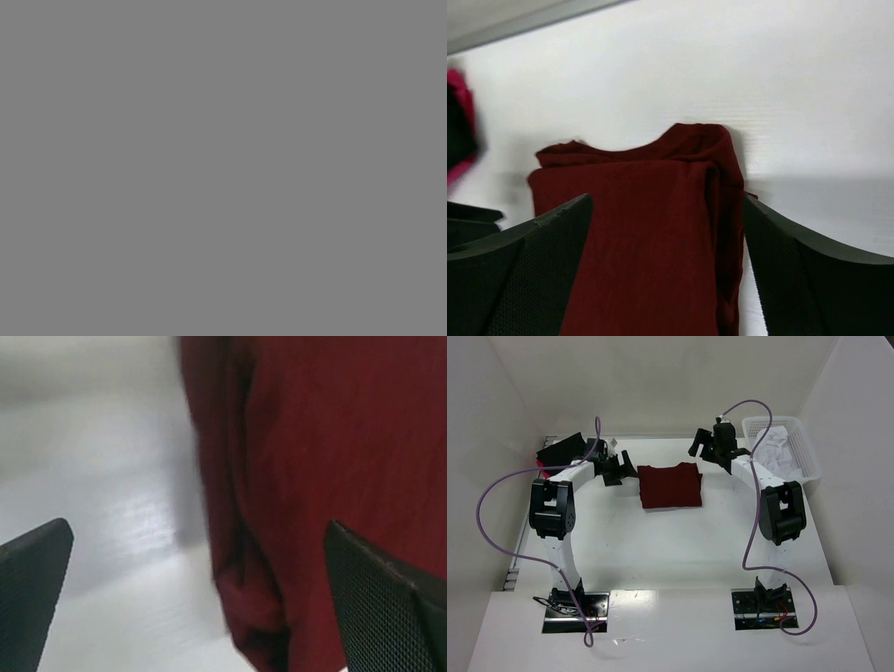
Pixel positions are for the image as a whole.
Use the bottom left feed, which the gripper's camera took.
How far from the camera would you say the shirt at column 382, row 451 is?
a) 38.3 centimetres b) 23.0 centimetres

b

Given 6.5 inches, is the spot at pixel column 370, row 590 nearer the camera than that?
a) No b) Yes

b

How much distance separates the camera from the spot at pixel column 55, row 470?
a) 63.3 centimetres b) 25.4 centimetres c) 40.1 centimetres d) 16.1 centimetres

d

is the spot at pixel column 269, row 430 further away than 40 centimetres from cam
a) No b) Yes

a

